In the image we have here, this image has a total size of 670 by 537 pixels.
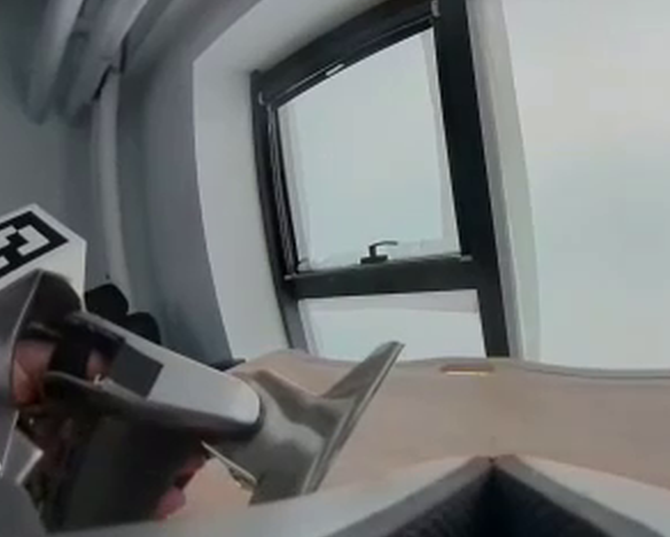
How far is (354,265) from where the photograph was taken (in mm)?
1276

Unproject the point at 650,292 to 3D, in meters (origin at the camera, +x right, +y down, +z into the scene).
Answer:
(0.768, 0.056, 0.614)

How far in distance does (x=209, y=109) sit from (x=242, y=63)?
0.756 ft

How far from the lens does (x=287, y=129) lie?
1.466 m

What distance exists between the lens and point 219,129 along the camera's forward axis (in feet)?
4.580

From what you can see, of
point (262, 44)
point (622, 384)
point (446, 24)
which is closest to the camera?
point (622, 384)

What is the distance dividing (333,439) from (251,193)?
1.407 meters

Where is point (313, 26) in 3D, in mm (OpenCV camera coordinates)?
(-137, -851, 1169)

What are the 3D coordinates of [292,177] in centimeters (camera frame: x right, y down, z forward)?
(-18.2, -36.7, 148.3)

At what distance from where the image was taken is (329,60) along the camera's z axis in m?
1.204

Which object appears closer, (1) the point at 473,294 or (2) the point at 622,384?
(2) the point at 622,384

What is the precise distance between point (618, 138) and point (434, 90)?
0.563 m

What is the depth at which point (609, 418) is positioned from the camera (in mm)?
321

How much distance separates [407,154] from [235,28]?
2.441ft

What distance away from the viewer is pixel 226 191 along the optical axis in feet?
4.608

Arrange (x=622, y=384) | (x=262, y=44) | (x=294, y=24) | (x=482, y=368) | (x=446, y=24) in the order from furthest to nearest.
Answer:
(x=262, y=44)
(x=294, y=24)
(x=446, y=24)
(x=482, y=368)
(x=622, y=384)

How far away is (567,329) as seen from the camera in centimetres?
79.5

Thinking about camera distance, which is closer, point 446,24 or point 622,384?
point 622,384

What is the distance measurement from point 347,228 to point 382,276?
25.8cm

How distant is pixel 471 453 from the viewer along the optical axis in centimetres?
37.0

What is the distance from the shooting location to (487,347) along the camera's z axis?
2.918 ft

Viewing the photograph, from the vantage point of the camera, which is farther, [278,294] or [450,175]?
[278,294]

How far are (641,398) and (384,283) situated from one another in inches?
34.78
